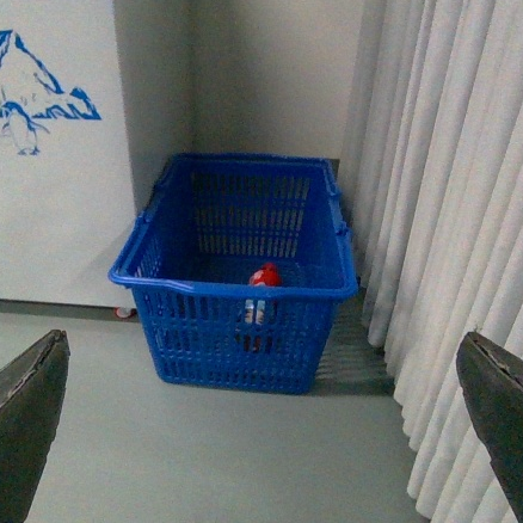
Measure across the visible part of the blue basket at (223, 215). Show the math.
Physical size ≈ 33.6 cm
Opposite edges: (116, 262), (355, 279)
Size in pixels = √((355 − 116)² + (279 − 262)²) = 240 px
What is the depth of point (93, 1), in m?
0.618
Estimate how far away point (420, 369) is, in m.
0.646
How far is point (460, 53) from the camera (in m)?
0.506
